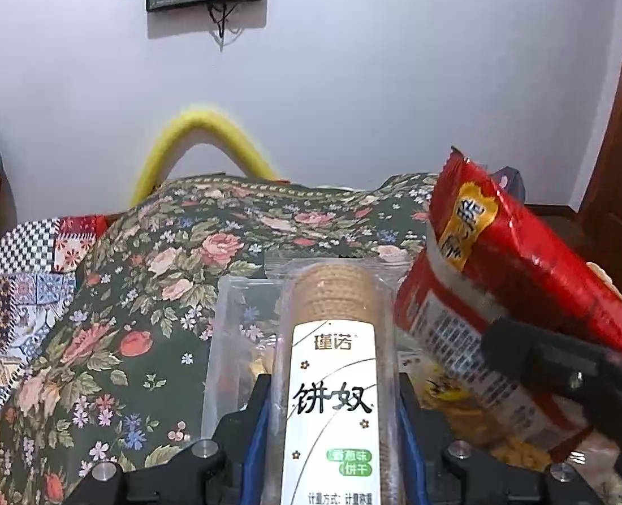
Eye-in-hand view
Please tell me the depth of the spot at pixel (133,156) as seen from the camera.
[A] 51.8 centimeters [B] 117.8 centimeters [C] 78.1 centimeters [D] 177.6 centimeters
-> B
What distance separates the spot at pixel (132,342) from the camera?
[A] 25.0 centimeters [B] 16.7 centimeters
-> A
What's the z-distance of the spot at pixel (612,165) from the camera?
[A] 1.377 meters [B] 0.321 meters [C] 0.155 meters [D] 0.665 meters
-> A
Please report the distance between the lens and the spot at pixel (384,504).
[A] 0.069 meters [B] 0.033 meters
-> A
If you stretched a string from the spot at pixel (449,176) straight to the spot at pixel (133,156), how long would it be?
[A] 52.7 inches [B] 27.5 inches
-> A
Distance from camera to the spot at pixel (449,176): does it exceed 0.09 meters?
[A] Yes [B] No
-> A
